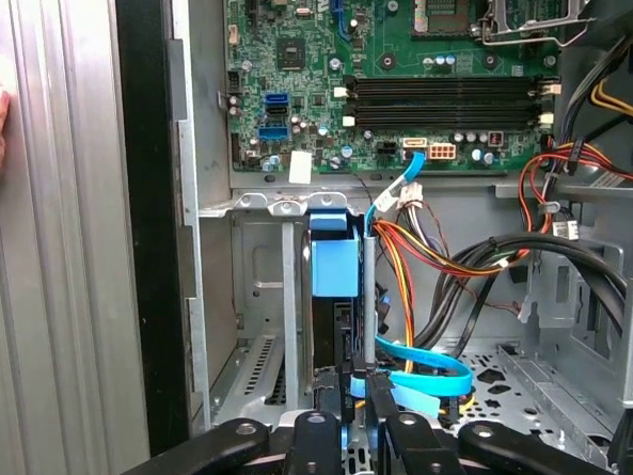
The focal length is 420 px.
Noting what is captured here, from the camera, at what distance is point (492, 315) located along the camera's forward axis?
1.155ft

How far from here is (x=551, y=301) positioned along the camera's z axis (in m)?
0.290

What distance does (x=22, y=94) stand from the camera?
344 millimetres

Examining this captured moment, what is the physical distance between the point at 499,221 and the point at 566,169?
0.062 metres

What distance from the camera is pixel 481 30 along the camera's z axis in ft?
0.994

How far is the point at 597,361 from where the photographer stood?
0.864 ft

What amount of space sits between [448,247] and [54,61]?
1.159 feet

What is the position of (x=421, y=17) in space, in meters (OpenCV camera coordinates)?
(0.077, -0.161, 0.306)

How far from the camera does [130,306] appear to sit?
367 mm

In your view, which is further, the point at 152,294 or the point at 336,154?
the point at 336,154

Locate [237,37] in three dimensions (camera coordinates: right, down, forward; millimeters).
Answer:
(-58, -147, 309)

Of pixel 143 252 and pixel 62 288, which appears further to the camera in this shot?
pixel 62 288

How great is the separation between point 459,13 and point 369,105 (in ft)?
0.303

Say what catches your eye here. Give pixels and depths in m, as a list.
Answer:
- disk [335, 265]: 0.193 m
- motherboard [407, 61]: 0.311 m

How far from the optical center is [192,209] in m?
0.182

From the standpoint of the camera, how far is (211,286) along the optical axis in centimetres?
28.6

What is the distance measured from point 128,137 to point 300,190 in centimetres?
18.0

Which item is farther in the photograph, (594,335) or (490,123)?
(594,335)
